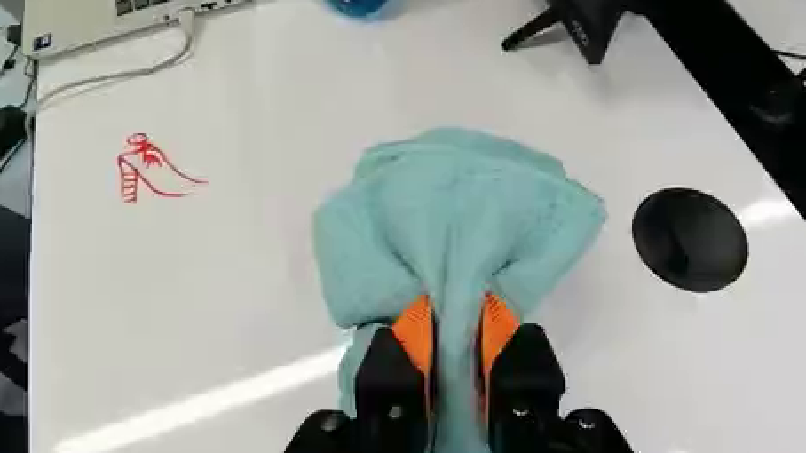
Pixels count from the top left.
Prompt: I'm about to grab the flat black disc. How wide is it? Roughly is fine.
Response: 9cm

Prompt: How much is the distance from the glossy white table to the flat black disc? Roughly is fine.
Response: 36cm

